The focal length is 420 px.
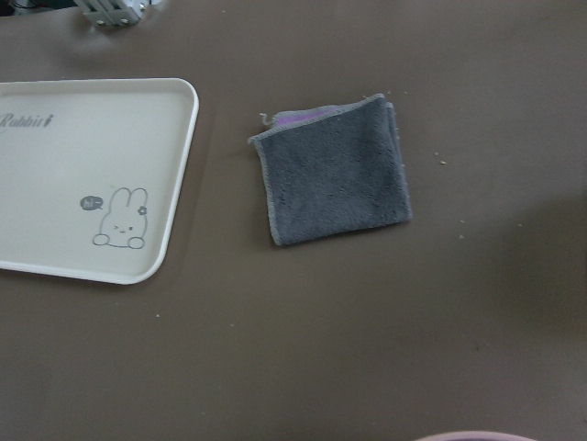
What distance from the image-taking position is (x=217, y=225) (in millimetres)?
406

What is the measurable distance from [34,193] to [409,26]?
0.44 meters

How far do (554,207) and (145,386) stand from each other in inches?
14.93

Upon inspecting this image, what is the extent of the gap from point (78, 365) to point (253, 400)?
0.18m

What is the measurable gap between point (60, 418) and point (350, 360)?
0.901ft

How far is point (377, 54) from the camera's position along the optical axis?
1.366 feet

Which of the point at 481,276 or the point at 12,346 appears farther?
the point at 12,346

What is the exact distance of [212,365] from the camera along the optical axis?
37.0 centimetres

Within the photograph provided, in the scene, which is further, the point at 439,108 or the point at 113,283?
the point at 113,283

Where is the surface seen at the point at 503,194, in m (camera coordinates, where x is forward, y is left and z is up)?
(0.352, -0.173, 0.021)

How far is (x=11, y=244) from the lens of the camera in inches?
18.02

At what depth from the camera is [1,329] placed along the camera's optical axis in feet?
1.42

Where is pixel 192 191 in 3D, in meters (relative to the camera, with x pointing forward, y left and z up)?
(0.423, 0.102, 0.028)

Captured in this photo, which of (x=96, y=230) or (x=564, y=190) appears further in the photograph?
(x=96, y=230)

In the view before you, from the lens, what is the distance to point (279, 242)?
1.234 ft

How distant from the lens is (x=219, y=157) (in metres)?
0.43

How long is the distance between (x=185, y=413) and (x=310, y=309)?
0.14 meters

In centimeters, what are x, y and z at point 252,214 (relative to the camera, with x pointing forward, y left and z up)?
(40.1, 4.0, 0.4)

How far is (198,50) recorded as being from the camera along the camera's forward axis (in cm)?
47.2

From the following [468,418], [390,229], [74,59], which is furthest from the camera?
[74,59]

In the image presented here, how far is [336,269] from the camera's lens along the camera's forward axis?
36.7 cm

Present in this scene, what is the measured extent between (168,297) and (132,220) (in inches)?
3.55

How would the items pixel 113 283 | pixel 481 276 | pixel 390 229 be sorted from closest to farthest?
1. pixel 481 276
2. pixel 390 229
3. pixel 113 283
